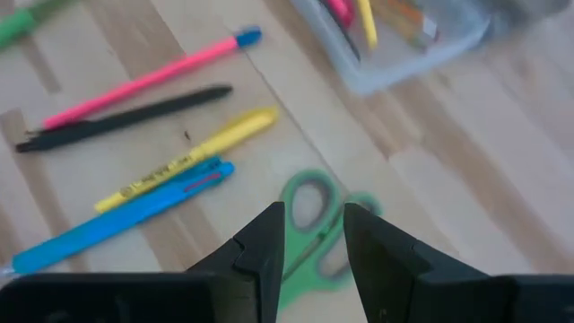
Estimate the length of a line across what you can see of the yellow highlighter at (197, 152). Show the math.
True span: about 13.7 cm
Edges: (97, 210), (276, 108)
Span in the image = sqrt((276 - 97)^2 + (210 - 108)^2) = 206 px
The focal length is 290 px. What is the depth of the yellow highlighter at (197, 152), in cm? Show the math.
Depth = focal length * true span / span in the image = 290 * 13.7 / 206 = 19.3 cm
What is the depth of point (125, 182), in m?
0.194
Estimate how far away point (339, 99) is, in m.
0.243
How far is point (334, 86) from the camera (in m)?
0.246
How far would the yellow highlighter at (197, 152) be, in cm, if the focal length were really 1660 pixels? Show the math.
Depth = focal length * true span / span in the image = 1660 * 13.7 / 206 = 110.4 cm
